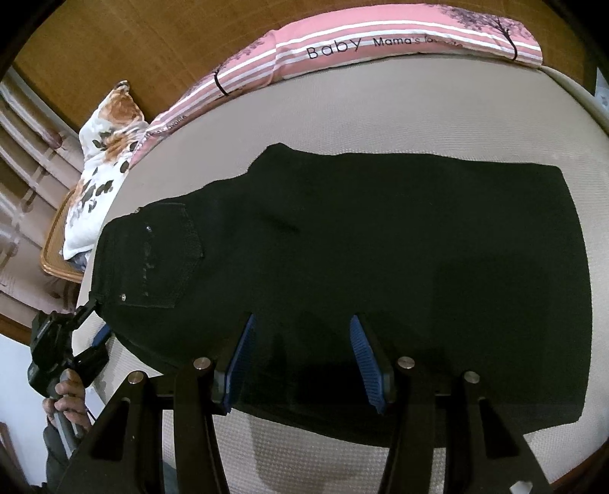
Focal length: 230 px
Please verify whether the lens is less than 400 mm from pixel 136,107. Nope.
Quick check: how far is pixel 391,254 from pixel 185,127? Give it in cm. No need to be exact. That's roughly 54 cm.
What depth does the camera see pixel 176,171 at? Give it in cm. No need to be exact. It's 35 cm away.
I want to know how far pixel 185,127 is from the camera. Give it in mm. Its depth is about 446 mm.
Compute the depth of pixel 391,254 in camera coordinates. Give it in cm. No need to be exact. I'd say 15 cm.
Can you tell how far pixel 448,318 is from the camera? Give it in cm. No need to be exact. About 12 cm.
